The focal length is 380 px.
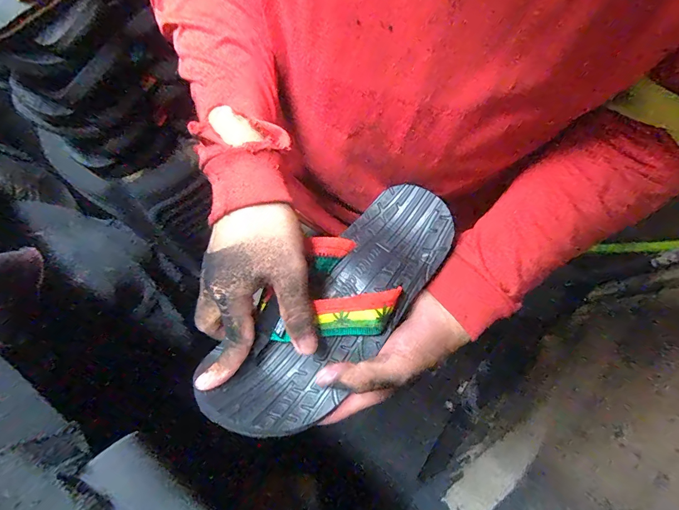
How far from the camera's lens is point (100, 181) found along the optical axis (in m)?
0.70

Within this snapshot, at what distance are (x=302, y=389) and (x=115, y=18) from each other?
46.6 cm

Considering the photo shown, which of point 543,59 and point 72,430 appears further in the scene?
point 72,430

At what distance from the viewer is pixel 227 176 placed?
0.845 ft

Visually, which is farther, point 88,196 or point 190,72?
point 88,196

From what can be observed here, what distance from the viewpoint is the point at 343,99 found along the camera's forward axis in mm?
268

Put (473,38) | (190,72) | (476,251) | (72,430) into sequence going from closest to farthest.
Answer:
(473,38) < (72,430) < (190,72) < (476,251)

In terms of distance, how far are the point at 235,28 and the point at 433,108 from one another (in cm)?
15.4

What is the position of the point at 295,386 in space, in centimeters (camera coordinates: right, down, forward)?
(-3.4, 10.2, 29.5)

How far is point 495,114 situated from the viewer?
26.1 centimetres

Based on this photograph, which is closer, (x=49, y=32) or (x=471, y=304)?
(x=471, y=304)

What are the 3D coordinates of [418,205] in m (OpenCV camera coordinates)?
(0.068, -0.042, 0.327)

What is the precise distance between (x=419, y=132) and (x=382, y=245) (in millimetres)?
95

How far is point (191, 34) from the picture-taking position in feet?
0.92

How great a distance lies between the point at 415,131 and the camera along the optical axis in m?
0.28

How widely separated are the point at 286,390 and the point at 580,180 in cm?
27.3

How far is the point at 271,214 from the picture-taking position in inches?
10.14

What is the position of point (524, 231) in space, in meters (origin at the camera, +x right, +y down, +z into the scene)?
(0.146, -0.018, 0.302)

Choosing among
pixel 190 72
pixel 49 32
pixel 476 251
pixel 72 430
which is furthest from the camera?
pixel 49 32

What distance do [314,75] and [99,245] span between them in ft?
2.14

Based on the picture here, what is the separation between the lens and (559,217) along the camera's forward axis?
291mm

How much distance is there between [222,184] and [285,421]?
6.98 inches

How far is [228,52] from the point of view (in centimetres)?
27.5
